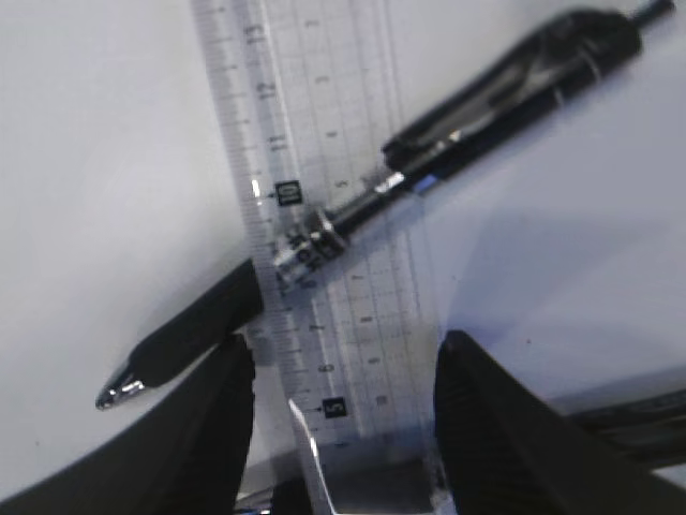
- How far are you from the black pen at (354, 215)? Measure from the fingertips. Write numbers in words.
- Three centimetres.
